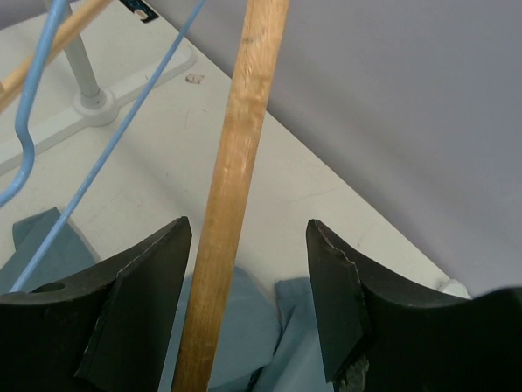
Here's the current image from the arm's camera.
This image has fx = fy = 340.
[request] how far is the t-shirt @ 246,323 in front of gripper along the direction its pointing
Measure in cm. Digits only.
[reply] 4.2
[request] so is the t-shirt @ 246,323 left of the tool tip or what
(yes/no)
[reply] yes
